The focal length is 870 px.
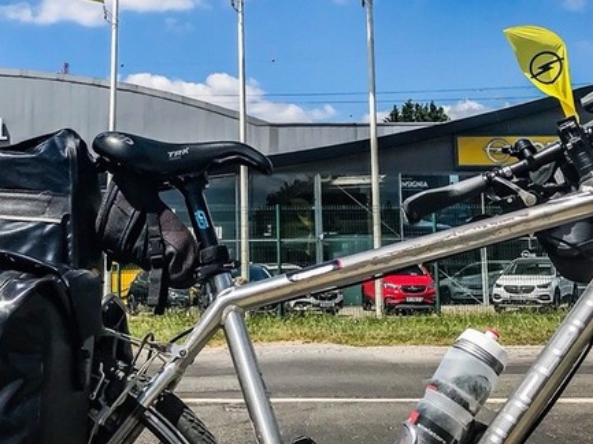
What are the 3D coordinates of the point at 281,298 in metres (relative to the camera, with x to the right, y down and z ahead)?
(-0.04, 0.18, 2.16)

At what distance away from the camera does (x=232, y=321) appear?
2140 mm

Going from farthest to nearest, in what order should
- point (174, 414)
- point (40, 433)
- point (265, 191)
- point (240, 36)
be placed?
point (265, 191) > point (240, 36) > point (174, 414) > point (40, 433)

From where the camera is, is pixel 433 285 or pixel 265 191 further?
pixel 265 191

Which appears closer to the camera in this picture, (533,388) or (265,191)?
(533,388)

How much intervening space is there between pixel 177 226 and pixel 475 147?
29347 millimetres

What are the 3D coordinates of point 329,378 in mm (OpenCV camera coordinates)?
(282, 1364, 7874)

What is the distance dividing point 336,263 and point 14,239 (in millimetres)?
779

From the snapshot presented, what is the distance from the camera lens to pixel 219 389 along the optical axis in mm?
6735

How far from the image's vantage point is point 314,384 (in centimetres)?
750

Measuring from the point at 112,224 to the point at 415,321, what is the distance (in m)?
13.2

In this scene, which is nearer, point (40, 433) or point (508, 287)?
point (40, 433)

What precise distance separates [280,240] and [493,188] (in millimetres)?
19693

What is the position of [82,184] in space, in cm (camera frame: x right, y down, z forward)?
(-55, -10, 222)

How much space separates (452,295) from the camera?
20.6 metres

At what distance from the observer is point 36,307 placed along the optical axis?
183cm

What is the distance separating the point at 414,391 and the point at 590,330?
5098 mm

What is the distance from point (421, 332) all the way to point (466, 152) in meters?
19.1

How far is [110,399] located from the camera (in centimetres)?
218

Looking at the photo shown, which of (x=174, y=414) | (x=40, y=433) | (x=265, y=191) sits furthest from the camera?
(x=265, y=191)

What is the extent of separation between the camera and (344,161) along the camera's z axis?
31.0 metres

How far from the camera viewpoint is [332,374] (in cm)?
820

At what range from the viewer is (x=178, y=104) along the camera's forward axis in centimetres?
3190
